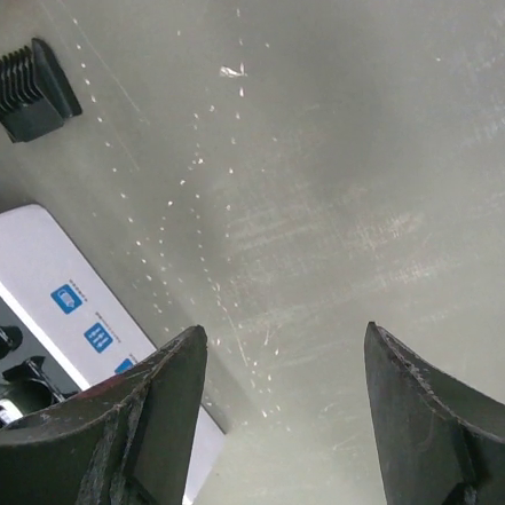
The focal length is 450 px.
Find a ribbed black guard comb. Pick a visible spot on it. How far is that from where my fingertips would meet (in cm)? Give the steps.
Where the fingertips would meet: at (285, 333), depth: about 14.9 cm
Ribbed black guard comb: at (30, 96), depth: about 24.0 cm
Forward = object depth - fingertip depth = 24.0 - 14.9 = 9.1 cm
Right of the fingertips: about -14.0 cm
Down from the fingertips: about -11.5 cm
Straight-line distance = sqrt(forward^2 + right^2 + down^2) = sqrt(9.1^2 + (-14.0)^2 + (-11.5)^2) = 20.3 cm
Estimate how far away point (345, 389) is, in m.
0.286
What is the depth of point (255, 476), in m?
0.343
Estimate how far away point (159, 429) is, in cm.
9.5
